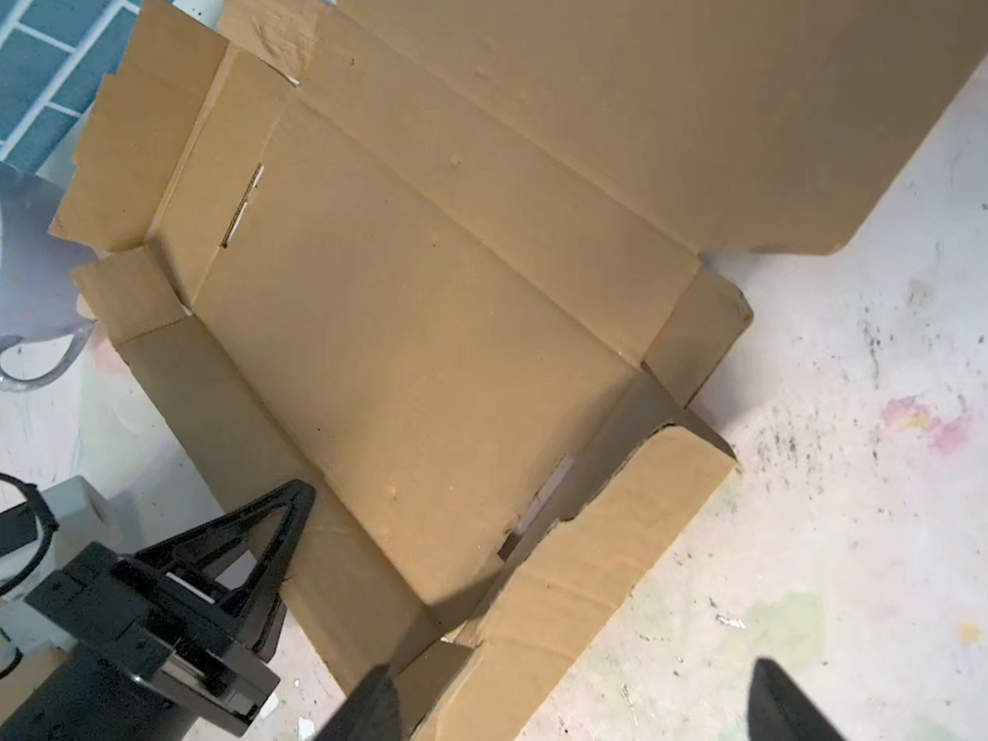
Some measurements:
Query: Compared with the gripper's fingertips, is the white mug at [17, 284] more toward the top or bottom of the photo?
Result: The white mug at [17, 284] is nearer the top of the photo than the gripper's fingertips.
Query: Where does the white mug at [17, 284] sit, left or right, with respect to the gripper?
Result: Confirmed: left.
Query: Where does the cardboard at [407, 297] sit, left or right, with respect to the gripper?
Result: Confirmed: left.
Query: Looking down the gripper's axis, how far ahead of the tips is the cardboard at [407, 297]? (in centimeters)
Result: About 21.3 centimeters, forward only.
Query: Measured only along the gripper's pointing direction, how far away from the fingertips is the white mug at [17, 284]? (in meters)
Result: The white mug at [17, 284] is 0.274 meters ahead.
